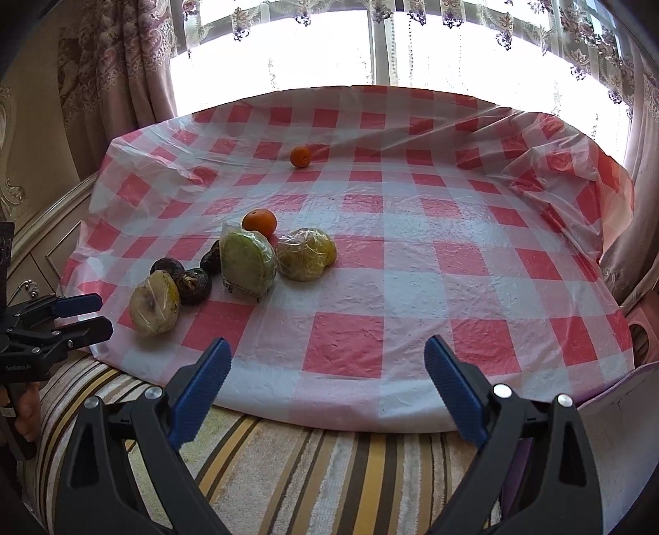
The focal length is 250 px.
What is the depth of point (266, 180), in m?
0.45
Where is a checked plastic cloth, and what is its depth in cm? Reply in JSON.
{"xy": [472, 218], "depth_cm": 30.4}
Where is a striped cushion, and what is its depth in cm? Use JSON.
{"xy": [268, 476], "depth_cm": 10.2}
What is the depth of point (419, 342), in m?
0.18
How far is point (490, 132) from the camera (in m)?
0.40
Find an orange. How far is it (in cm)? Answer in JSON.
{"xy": [262, 219], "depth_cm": 27.9}
